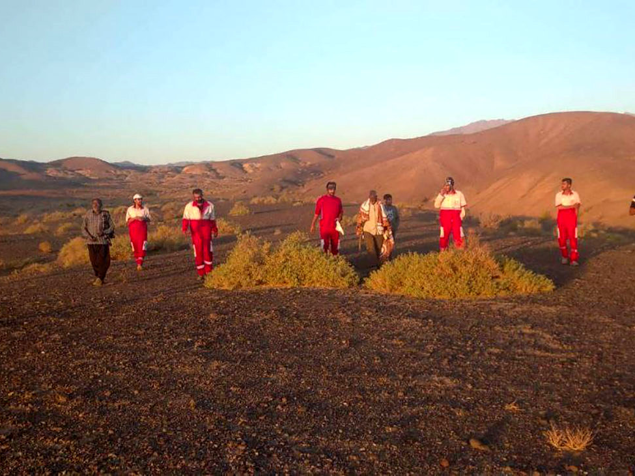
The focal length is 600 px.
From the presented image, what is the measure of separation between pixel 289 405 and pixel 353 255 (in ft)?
32.7

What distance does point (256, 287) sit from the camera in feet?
35.9

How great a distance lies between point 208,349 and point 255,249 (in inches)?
190

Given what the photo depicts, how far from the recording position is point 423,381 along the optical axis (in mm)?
5780

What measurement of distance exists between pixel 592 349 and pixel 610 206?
23.3 metres

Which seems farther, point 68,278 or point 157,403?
point 68,278

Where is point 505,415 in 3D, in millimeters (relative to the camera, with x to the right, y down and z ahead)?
(1547, 1460, 4923)

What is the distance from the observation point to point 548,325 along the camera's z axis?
7.73 metres

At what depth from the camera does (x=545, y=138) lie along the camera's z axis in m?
57.0

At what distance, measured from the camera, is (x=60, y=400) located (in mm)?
5441

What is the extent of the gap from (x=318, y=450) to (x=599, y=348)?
3967 mm

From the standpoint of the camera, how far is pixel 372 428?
186 inches

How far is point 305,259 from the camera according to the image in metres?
11.2

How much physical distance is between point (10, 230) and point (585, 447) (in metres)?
29.6

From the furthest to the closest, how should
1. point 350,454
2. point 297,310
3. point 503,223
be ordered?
point 503,223 > point 297,310 > point 350,454

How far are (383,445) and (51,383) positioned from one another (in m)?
3.45

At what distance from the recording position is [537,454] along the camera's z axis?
4.21 metres

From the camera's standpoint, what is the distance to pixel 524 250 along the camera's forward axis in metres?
15.8

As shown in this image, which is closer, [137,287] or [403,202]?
[137,287]

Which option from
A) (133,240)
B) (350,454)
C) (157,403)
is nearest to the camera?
(350,454)

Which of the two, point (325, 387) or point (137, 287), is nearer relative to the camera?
point (325, 387)

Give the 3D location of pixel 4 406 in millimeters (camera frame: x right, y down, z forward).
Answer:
(-2741, 1472, 5369)

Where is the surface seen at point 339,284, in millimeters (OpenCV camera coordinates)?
(396, 820, 10673)
